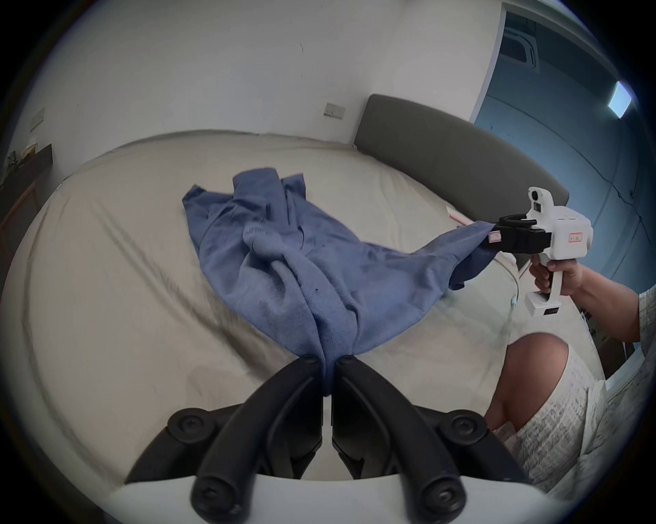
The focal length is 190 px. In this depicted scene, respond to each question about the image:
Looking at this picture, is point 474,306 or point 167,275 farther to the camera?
point 474,306

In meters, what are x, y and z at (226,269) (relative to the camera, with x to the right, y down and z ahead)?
(-0.115, 0.008, 0.200)

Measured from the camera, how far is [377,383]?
7.0 cm

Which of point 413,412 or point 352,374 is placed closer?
point 413,412

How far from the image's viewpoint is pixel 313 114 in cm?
108.7

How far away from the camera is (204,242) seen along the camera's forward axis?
0.230 meters

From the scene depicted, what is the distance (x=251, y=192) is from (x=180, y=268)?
0.189 meters

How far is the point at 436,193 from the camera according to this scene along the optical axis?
0.969 m

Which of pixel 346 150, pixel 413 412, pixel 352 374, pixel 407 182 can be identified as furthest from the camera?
pixel 346 150

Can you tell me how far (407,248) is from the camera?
404 millimetres

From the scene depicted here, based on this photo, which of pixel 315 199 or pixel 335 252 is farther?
pixel 315 199

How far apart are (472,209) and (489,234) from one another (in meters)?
0.813

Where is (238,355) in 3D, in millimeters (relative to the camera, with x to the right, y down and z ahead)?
(-88, 91, 164)

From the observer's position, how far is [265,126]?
0.993m

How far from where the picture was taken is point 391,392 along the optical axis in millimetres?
63

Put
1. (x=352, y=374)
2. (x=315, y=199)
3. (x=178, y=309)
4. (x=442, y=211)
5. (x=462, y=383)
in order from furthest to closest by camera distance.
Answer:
(x=442, y=211)
(x=315, y=199)
(x=462, y=383)
(x=178, y=309)
(x=352, y=374)

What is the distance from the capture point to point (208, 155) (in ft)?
1.769

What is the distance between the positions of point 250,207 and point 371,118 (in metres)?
1.391

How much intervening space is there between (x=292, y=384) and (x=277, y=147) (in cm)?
94.0

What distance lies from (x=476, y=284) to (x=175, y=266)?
2.008 feet

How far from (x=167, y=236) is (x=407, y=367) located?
15.58 inches

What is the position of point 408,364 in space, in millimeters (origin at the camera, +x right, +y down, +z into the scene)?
(99, 126, 206)

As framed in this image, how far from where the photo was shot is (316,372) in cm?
8.1
